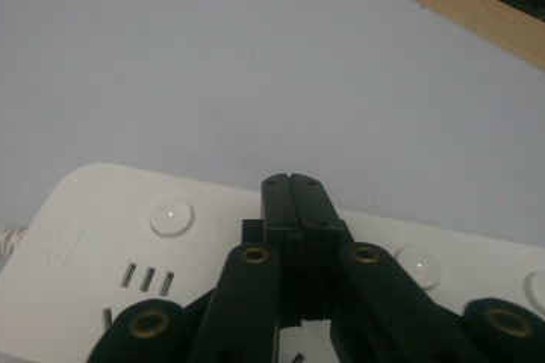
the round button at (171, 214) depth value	11 cm.
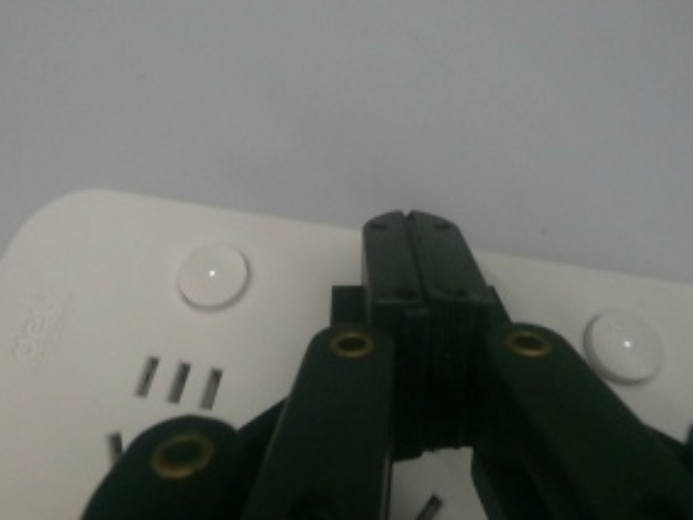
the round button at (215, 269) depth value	11 cm.
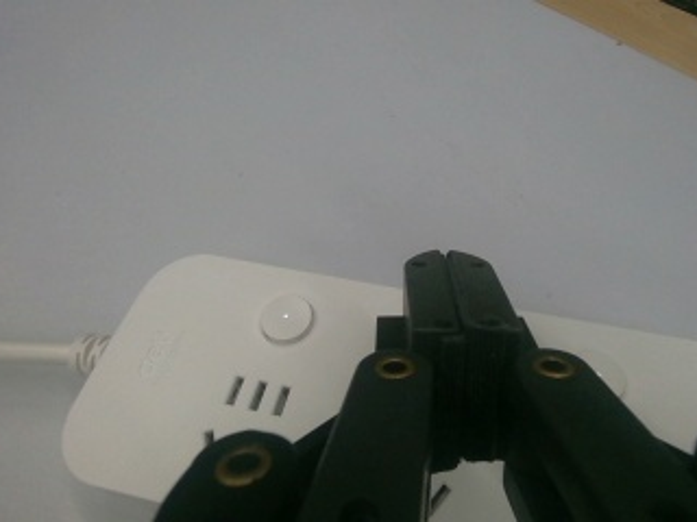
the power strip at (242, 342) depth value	13 cm.
